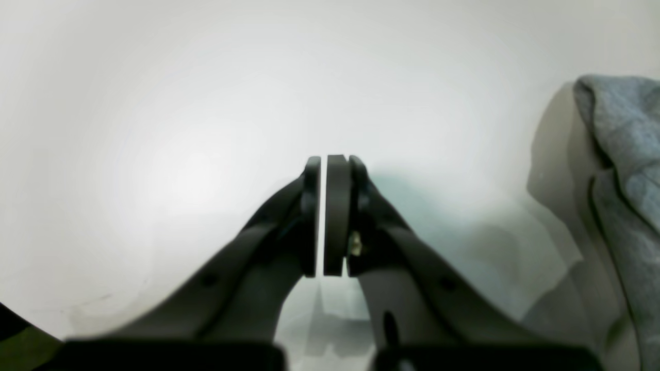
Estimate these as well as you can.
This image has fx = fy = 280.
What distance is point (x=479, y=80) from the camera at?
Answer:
roughly 155 mm
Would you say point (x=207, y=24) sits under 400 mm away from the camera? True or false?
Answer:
true
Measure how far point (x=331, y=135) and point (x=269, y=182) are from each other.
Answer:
roughly 44 mm
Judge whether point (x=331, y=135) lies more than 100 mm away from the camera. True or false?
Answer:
true
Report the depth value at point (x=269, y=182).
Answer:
roughly 158 mm
